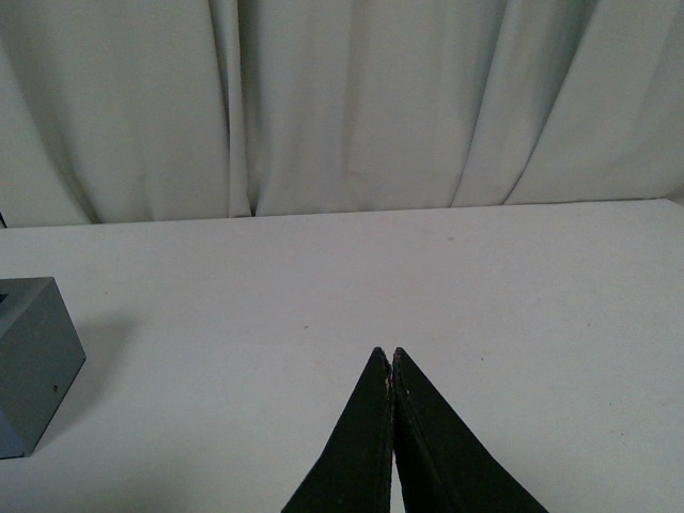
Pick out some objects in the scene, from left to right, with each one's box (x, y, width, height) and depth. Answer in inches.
- white curtain: [0, 0, 684, 226]; 19.2 in
- gray box: [0, 278, 86, 180]; 11.5 in

